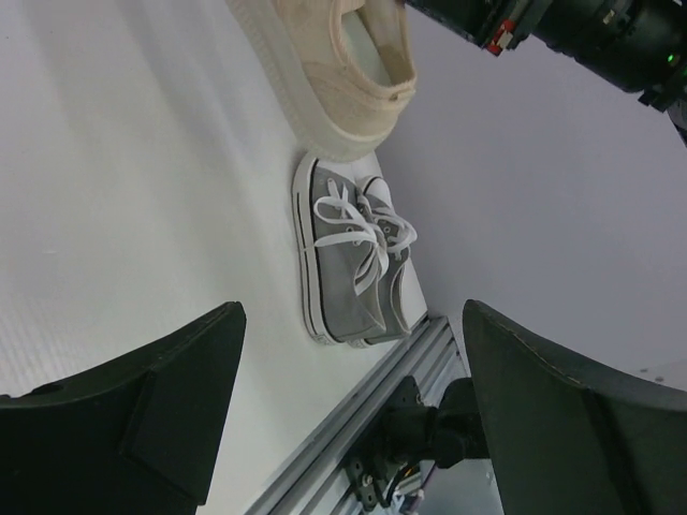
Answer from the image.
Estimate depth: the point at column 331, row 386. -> Estimated at 19 in.
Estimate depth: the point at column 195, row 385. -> Estimated at 4 in.
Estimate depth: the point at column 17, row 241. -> Estimated at 10 in.
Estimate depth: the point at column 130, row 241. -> Estimated at 12 in.
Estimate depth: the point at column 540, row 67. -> Estimated at 25 in.
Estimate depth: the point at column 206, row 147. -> Estimated at 16 in.
